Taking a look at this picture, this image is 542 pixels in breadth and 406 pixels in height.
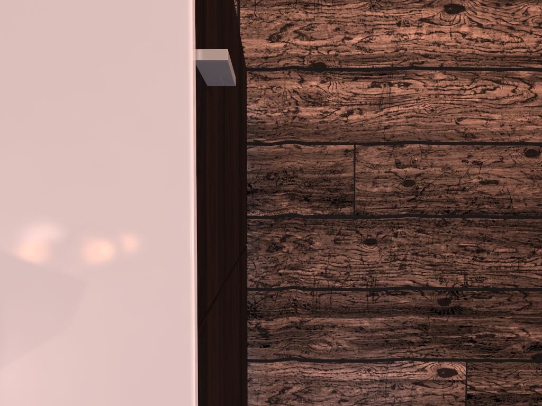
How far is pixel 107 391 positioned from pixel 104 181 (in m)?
0.14

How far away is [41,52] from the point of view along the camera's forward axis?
293 mm

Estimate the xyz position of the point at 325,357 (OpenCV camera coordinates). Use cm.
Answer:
(15, 36, 126)

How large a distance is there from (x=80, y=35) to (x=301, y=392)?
1.15 metres

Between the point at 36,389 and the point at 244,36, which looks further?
the point at 244,36

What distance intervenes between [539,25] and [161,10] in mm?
1266

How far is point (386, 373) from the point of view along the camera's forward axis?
1264 mm

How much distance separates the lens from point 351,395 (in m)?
1.27

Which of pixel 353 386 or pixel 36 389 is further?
pixel 353 386

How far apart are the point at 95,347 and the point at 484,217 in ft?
3.78

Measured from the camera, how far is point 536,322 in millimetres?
1250

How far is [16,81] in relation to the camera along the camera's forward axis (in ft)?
0.96

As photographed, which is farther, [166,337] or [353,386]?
[353,386]

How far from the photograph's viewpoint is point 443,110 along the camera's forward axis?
1225 millimetres

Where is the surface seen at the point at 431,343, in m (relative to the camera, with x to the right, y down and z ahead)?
(0.43, 0.33, 1.26)

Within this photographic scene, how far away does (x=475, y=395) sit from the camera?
127cm

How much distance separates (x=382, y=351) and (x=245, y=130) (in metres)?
0.71

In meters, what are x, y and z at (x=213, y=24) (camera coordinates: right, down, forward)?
(-0.05, -0.18, 0.42)

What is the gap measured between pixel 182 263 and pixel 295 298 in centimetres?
97

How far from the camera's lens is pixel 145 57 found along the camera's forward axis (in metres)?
0.29

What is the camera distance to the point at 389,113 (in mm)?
1225
